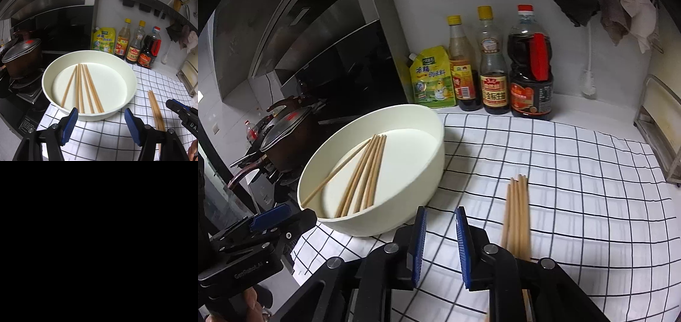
The depth of the checked cloth seen at 101,134 is 20 cm.
The distance between the camera and the surface at 141,97 comes out to 30 cm.
The photo places the white round bowl seen at 110,90 at a depth of 28 cm.
The depth at the surface at 103,96 is 26 cm.
Of the surface at 66,86 and the surface at 168,47, the more distant from the viewpoint is the surface at 168,47.
Along the camera's viewing axis, the surface at 95,13 is 36 cm out.
The surface at 69,63 appears at a camera distance of 35 cm.
The photo places the surface at 65,15 at a depth of 36 cm.
